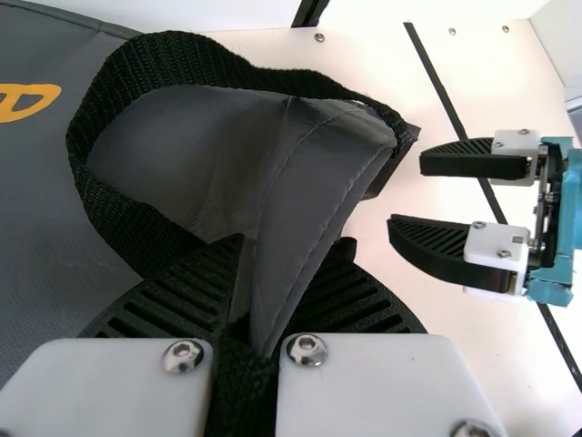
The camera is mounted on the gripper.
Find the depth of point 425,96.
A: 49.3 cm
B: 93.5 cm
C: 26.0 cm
A
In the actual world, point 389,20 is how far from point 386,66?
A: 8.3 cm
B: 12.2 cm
A
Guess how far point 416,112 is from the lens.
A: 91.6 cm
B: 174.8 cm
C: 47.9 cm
C
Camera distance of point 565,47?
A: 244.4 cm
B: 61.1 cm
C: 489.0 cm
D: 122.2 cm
B
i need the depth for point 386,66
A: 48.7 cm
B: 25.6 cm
A
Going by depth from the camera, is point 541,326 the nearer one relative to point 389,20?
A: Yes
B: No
A
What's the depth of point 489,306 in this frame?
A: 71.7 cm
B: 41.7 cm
B
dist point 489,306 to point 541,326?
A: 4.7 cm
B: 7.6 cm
B
